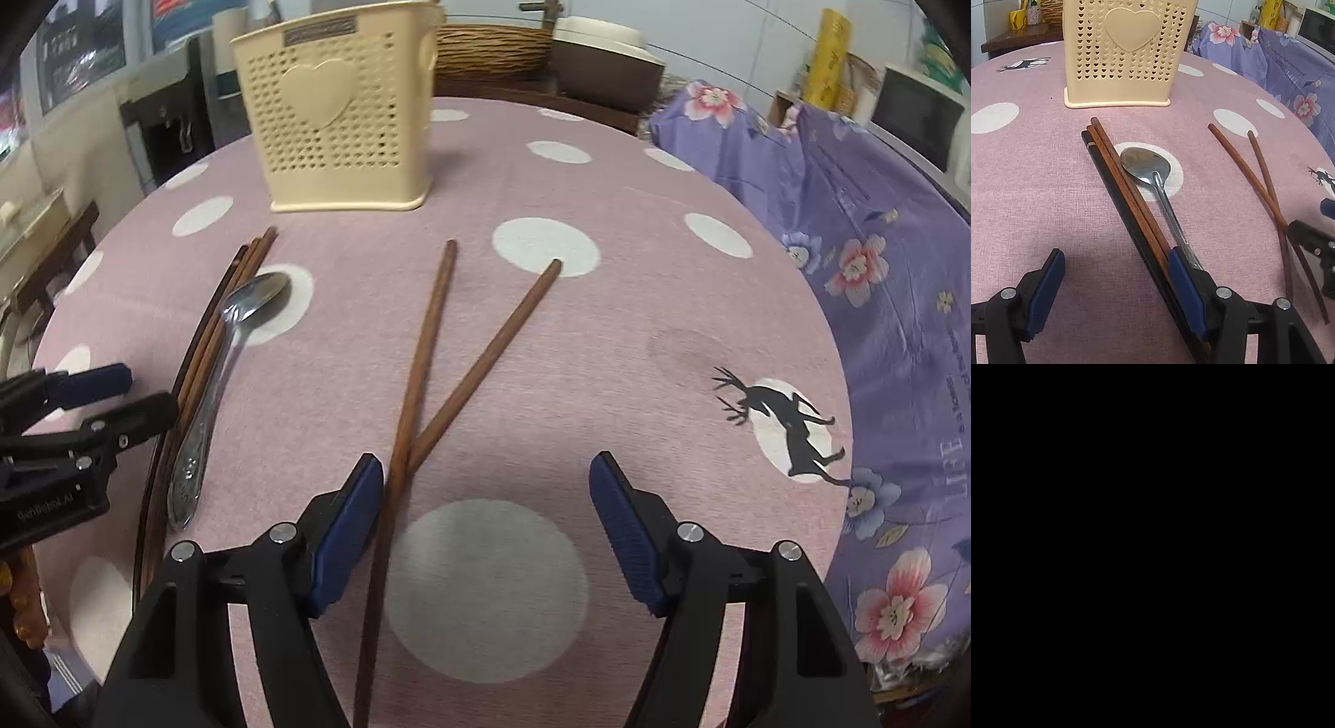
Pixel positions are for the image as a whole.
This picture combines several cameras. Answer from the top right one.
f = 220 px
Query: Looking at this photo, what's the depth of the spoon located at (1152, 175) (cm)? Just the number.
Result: 16.0
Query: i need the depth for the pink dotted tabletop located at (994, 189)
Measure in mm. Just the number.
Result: 134
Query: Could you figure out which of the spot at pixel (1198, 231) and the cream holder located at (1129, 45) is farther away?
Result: cream holder located at (1129, 45)
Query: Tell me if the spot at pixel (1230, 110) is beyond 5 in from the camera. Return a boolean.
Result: True
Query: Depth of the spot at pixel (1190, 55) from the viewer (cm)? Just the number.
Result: 52.1
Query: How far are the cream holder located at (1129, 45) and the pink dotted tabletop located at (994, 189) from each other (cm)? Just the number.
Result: 18.6
